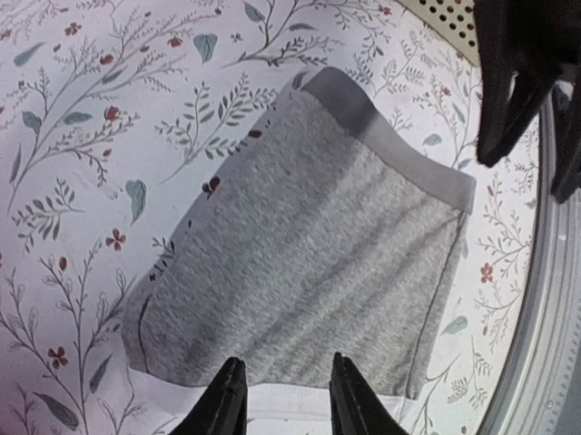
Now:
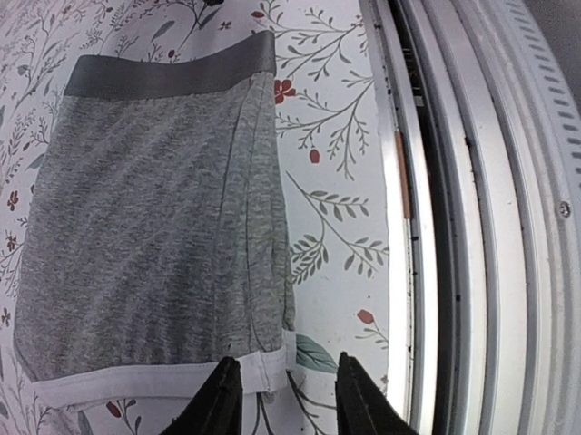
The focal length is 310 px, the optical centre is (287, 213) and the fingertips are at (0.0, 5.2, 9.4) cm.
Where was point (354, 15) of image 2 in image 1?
[528, 234]
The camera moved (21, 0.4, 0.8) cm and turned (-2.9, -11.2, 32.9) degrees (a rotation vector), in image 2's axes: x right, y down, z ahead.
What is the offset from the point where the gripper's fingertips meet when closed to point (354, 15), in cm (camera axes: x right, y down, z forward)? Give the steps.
Same point in image 1: (528, 234)
Lens distortion: too large to triangulate
Depth by eye ≈ 19.1 cm
Right of the camera ≈ 4.9 cm
Down from the camera ≈ -14.5 cm
From the fingertips = (right, down, depth) - fingertips = (4.9, -14.5, 19.1) - (0.0, 5.2, 9.4) = (4.9, -19.7, 9.7) cm
Between the fingers? no
